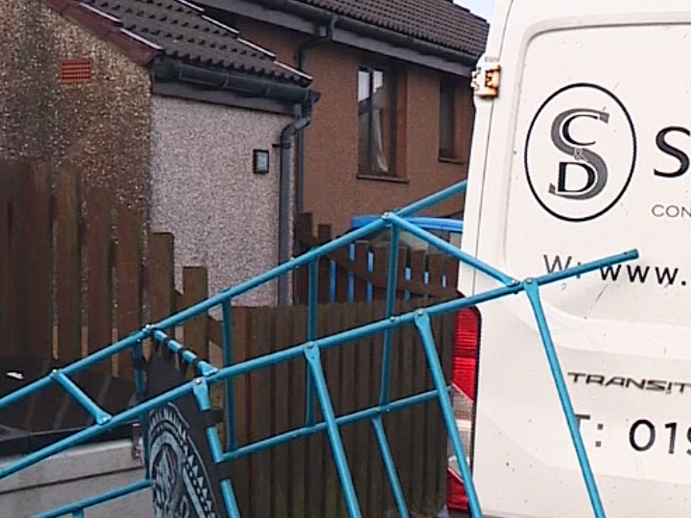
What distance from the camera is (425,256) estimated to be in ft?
35.4

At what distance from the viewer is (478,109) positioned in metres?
5.25

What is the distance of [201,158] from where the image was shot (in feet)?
40.7

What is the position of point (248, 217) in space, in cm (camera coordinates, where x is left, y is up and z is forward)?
(72, 31, 1299)

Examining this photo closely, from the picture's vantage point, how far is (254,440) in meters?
7.59

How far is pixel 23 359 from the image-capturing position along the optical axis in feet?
24.4

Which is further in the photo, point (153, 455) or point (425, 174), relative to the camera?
point (425, 174)

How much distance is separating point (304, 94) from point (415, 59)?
7445mm

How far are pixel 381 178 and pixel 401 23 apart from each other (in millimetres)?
2085

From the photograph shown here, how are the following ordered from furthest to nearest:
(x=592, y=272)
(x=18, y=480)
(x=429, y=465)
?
(x=429, y=465) → (x=18, y=480) → (x=592, y=272)

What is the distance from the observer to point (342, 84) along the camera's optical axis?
1985 centimetres

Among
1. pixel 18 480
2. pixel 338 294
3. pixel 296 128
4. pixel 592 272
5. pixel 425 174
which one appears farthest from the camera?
pixel 425 174

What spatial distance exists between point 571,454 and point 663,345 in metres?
0.43

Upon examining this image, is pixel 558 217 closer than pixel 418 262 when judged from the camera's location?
Yes

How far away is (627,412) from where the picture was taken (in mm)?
4898

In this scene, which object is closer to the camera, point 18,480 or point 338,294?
point 18,480

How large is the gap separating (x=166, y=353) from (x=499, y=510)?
146 cm

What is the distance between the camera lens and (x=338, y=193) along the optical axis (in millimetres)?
19432

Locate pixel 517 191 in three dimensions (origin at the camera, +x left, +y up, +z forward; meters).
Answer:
(-0.52, 0.21, 5.14)

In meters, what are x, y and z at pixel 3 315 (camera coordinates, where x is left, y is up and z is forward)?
(1.49, -0.25, 7.66)

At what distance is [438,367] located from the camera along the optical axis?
481 centimetres

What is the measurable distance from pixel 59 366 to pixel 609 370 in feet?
10.1

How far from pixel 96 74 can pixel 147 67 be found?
46 cm
